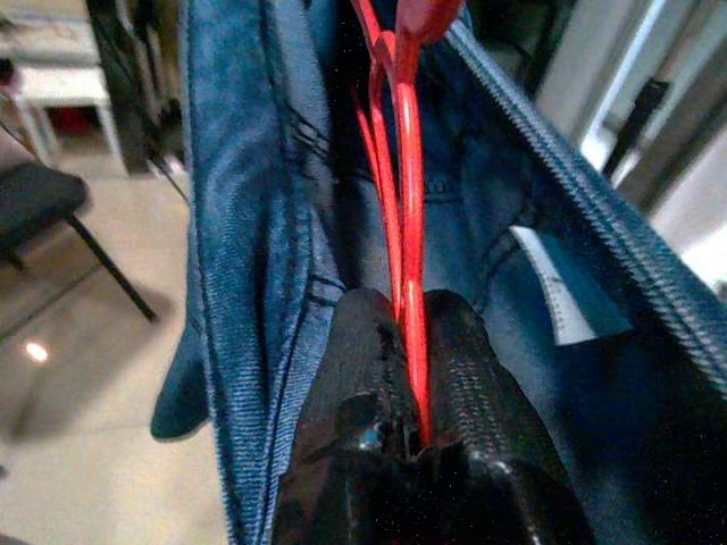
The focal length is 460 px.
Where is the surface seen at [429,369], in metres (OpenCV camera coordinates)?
(0.010, 0.016, 0.070)

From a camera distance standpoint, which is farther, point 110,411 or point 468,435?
point 110,411

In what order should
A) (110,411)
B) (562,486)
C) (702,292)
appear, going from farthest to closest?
1. (110,411)
2. (702,292)
3. (562,486)

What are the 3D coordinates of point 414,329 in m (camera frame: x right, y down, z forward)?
(0.008, 0.010, 0.074)

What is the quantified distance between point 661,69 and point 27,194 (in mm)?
1036

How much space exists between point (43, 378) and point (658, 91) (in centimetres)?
111.4

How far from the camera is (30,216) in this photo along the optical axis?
843 millimetres

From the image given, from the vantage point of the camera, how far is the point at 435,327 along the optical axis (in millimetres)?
76

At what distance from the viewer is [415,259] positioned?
0.080 meters

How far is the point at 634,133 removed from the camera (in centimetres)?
55.9

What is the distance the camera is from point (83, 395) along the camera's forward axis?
88.2 cm

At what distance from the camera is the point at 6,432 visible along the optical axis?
0.841 m

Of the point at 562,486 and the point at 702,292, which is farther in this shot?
the point at 702,292

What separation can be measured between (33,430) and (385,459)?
1.036 m

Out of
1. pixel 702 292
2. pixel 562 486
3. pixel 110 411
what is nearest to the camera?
pixel 562 486

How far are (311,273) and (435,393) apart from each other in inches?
2.55

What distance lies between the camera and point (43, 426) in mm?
850

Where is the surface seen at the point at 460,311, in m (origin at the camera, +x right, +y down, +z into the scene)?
(0.017, 0.008, 0.079)

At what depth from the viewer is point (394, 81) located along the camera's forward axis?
8.4 cm

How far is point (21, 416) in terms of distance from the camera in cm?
85.6

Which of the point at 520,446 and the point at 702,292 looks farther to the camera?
the point at 702,292
